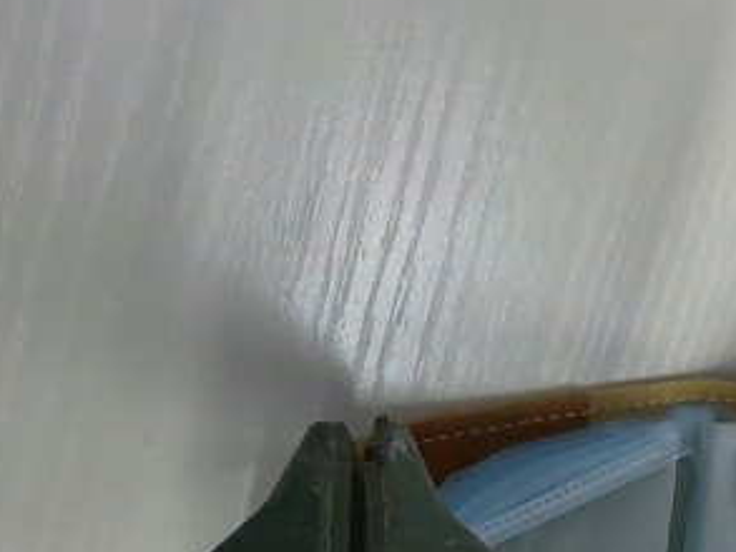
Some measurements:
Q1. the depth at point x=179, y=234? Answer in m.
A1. approximately 0.137 metres

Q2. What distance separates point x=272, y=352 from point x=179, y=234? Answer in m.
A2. approximately 0.023 metres

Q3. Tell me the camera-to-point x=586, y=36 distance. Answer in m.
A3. approximately 0.150 metres

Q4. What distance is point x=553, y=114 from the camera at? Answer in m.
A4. approximately 0.152 metres

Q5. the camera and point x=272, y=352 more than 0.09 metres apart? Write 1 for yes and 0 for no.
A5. 1

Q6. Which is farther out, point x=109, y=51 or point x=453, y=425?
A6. point x=453, y=425

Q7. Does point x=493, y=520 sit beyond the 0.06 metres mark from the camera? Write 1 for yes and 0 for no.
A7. 1

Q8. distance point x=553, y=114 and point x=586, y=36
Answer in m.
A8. approximately 0.012 metres

